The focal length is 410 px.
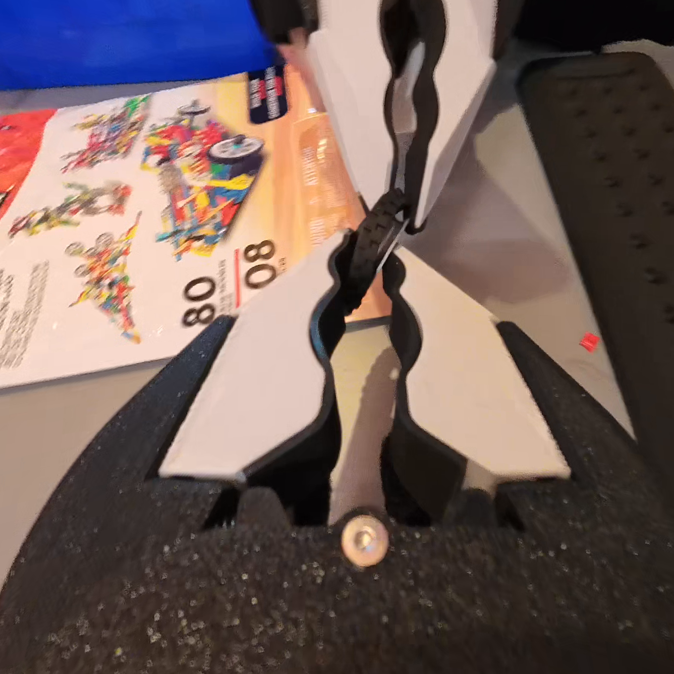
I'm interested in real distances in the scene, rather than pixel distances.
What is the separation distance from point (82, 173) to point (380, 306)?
0.245 metres

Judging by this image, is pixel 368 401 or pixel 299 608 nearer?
pixel 299 608

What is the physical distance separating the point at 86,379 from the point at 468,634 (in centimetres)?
24.0

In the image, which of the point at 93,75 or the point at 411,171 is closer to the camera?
the point at 411,171

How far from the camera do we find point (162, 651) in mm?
49

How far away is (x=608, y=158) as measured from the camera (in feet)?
0.720

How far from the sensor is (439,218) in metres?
0.244

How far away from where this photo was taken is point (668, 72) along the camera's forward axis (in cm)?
128.4

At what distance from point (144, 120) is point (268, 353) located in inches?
12.56

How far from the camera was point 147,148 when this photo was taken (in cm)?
30.2

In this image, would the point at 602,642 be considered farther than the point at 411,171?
No

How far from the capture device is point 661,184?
0.207 metres

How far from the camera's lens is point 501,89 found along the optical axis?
0.284 meters

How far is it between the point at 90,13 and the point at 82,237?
0.176 metres

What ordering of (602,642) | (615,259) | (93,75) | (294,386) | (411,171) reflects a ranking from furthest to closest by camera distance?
1. (93,75)
2. (615,259)
3. (411,171)
4. (294,386)
5. (602,642)

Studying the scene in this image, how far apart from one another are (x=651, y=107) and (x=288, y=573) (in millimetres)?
328

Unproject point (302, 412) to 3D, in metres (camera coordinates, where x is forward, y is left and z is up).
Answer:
(0.076, 0.005, -0.013)

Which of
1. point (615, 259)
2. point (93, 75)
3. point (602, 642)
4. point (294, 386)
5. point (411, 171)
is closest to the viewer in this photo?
point (602, 642)

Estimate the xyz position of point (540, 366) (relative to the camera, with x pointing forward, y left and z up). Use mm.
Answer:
(80, -41, -5)

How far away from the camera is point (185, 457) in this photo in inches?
2.79

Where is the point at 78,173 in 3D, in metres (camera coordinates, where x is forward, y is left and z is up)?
(0.300, 0.186, 0.122)

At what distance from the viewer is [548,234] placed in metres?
0.228

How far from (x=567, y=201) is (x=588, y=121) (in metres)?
0.064
